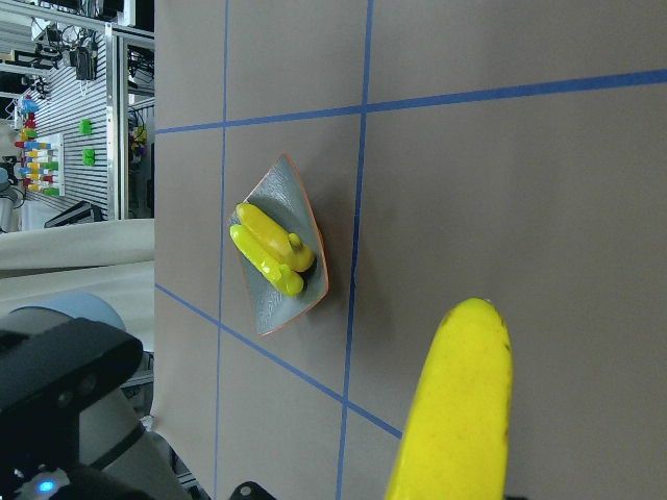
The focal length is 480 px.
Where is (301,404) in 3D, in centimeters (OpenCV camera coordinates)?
(-5.1, 24.8, 76.3)

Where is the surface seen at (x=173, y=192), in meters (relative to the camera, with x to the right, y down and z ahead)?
(-0.387, -0.136, 1.161)

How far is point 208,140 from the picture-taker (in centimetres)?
98.7

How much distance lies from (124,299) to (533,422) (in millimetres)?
1534

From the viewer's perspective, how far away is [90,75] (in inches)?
72.33

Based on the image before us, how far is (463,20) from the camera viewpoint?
49.4cm

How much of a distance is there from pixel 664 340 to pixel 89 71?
6.682 feet

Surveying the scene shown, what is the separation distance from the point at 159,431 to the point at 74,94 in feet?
5.011

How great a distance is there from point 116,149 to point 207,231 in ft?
3.110

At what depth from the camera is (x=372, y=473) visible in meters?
0.640

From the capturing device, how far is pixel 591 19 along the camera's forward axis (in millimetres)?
396

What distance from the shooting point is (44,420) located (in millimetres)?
171

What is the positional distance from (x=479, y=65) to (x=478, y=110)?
0.148 ft

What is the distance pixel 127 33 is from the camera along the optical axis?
5.645 ft

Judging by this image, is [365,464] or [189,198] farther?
[189,198]

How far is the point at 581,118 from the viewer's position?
1.335 ft

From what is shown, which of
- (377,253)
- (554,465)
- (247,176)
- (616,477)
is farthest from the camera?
(247,176)

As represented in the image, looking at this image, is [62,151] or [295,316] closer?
[295,316]

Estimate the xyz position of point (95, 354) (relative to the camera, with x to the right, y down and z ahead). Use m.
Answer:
(-0.091, 0.041, 0.183)

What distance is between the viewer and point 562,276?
16.79 inches

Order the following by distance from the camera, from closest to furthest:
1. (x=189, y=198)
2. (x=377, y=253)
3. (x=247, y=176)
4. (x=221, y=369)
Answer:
1. (x=377, y=253)
2. (x=247, y=176)
3. (x=221, y=369)
4. (x=189, y=198)

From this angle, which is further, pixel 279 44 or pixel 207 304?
pixel 207 304

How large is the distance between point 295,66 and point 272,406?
0.566 metres
